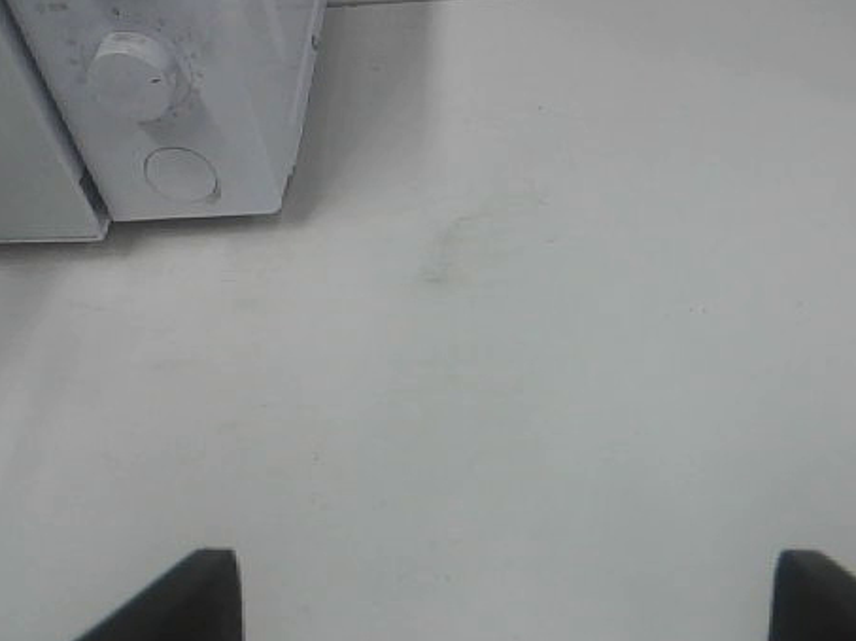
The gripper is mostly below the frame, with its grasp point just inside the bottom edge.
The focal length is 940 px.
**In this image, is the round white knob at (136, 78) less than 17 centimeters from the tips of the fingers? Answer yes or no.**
No

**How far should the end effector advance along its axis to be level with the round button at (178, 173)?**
40.0 centimeters

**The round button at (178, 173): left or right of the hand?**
Left

